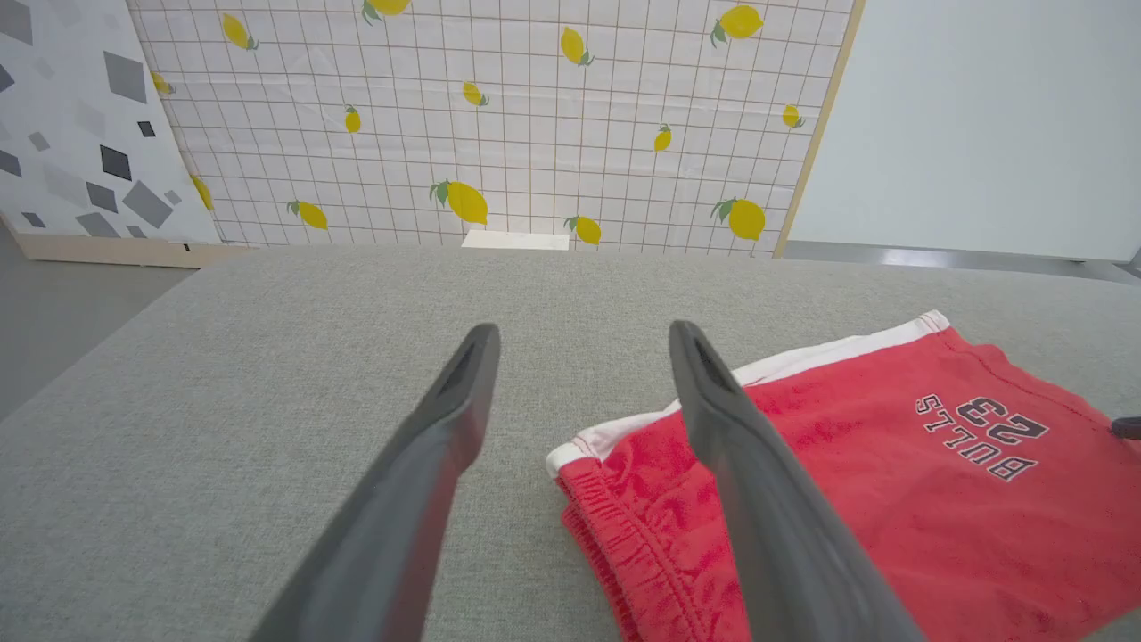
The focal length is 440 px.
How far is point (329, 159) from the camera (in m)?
0.864
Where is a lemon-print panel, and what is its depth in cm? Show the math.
Pixel: (499, 116)
Edge pixels: (173, 128), (822, 128)
Size in the image = 822 - 173 = 649 px
Real size ≈ 125.0 cm
Depth = focal length * real size / size in the image = 440 * 125.0 / 649 = 84.7 cm
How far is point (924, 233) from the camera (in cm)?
110.2
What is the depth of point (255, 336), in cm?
30.4
